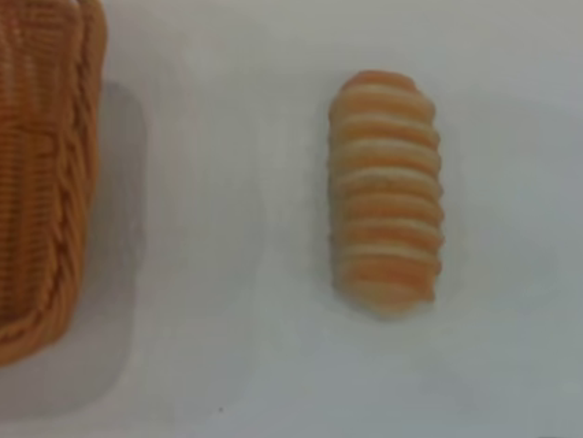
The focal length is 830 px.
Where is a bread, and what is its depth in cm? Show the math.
Pixel: (385, 190)
Opposite edges: (380, 71), (390, 318)
Span in the image = sqrt((390 - 380)^2 + (318 - 71)^2) = 247 px
Physical span: about 14.4 cm
Depth = focal length * physical span / span in the image = 830 * 14.4 / 247 = 48.4 cm
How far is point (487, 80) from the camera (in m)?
0.533
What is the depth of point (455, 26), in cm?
54.6
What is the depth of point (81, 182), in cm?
37.1
